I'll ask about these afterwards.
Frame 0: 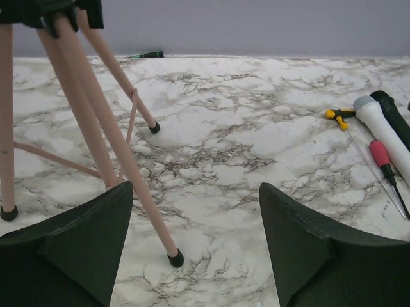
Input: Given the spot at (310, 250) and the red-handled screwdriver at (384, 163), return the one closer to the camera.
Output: the spot at (310, 250)
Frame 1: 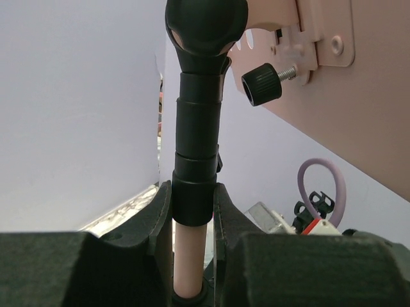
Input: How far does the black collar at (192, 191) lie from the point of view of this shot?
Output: 12.9 centimeters
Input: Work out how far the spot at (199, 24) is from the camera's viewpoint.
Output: 9.7 centimeters
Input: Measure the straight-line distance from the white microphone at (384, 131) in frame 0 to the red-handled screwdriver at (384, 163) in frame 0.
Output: 7.3 centimeters
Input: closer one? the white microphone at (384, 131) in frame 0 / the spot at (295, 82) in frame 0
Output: the white microphone at (384, 131) in frame 0
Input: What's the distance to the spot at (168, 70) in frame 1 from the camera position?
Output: 79.4 centimeters
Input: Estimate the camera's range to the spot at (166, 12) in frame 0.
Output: 55.7 centimeters
